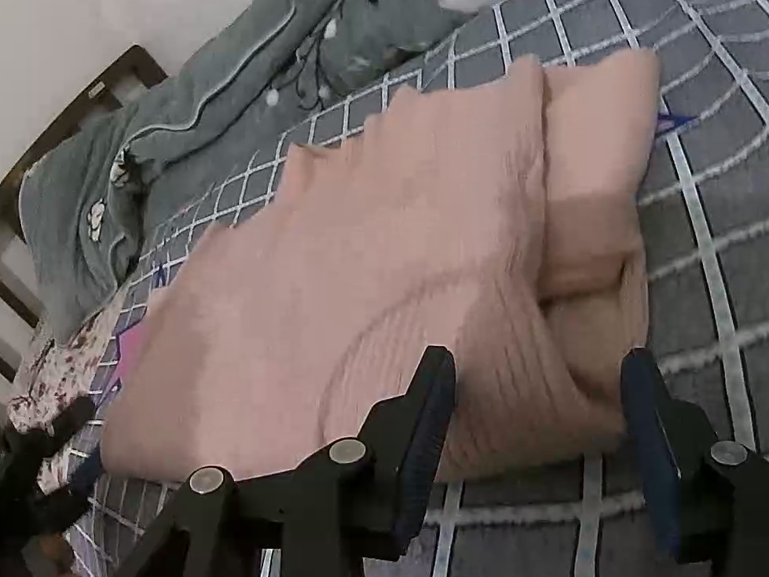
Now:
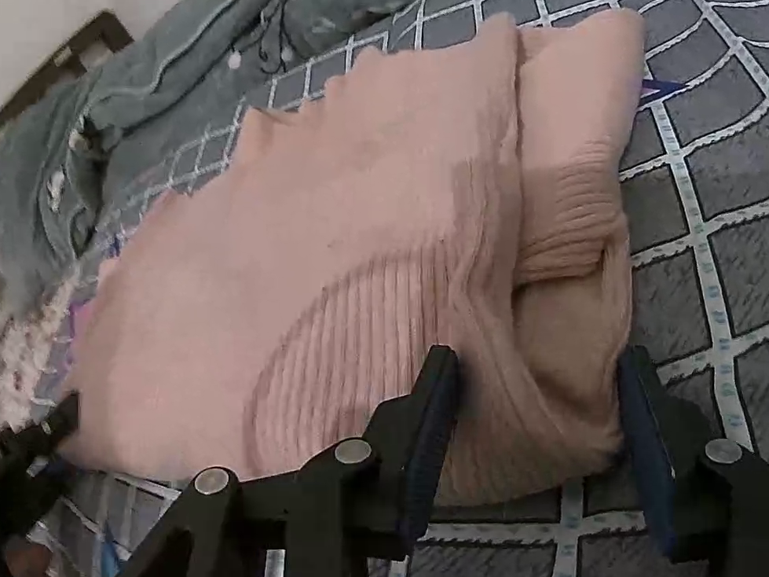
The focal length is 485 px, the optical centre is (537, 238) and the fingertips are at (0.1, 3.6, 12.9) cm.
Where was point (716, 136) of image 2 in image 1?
[724, 164]
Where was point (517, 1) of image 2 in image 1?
[541, 39]
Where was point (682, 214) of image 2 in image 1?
[692, 233]
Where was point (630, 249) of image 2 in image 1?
[646, 266]
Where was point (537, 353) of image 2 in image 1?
[566, 356]
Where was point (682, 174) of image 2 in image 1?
[693, 199]
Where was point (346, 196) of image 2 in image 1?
[385, 228]
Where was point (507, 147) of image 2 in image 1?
[534, 180]
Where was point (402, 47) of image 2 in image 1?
[436, 86]
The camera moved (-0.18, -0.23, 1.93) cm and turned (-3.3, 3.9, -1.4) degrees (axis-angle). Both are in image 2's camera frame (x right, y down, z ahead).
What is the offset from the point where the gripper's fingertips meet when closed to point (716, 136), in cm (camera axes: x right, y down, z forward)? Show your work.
Match in image 1: (724, 164)
Lens distortion: small
With the camera's turn undone = (724, 164) rotated by (3.3, -3.9, 1.4) degrees = (691, 141)
Shift in x = 691 - 716 = -25 px
Pixels from centre = 691 - 537 = 154 px
Depth = (focal length * move right - pixels from centre * move ahead) / shift = (485 * (-0.18) - 154 * 1.93) / (-25) = (-87.3 - 297.22) / (-25) = -384.52 / (-25) = 15.4 cm
Right of the camera ~ 6.1 cm
Down from the camera ~ -3.4 cm
From the fingertips = (right, down, depth) - fingertips = (6.1, -3.4, 15.4) - (0.1, 3.6, 12.9) = (6.0, -7.0, 2.5) cm
Is that point where the fingertips would close? no
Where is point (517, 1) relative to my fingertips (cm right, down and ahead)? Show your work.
Match in image 1: (541, 39)
Lens distortion: too large to triangulate
Depth ~ 28.7 cm
Right of the camera ~ -1.3 cm
Down from the camera ~ -15.3 cm
From the fingertips = (right, down, depth) - fingertips = (-1.3, -15.3, 28.7) - (0.1, 3.6, 12.9) = (-1.4, -18.9, 15.8) cm
Is that point where the fingertips would close? no
